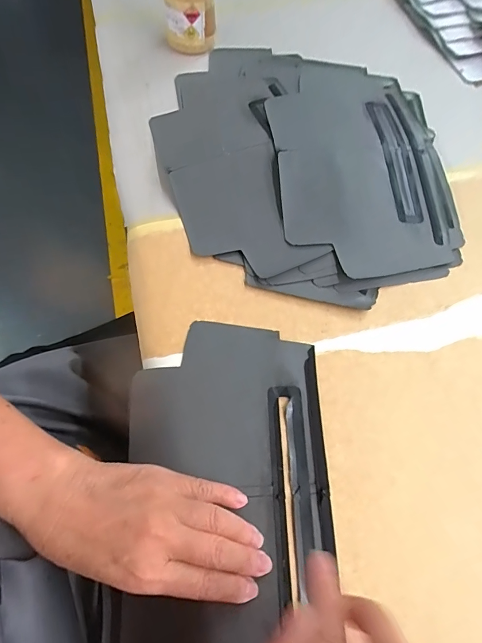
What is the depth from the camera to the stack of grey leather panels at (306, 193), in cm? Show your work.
Edges: (159, 182), (449, 184)
Actual span parallel to the image plane: about 32.6 cm
Span in the image = sqrt((449 - 159)^2 + (184 - 182)^2) = 290 px
Focal length: about 380 px
Depth = focal length * actual span / span in the image = 380 * 32.6 / 290 = 42.7 cm
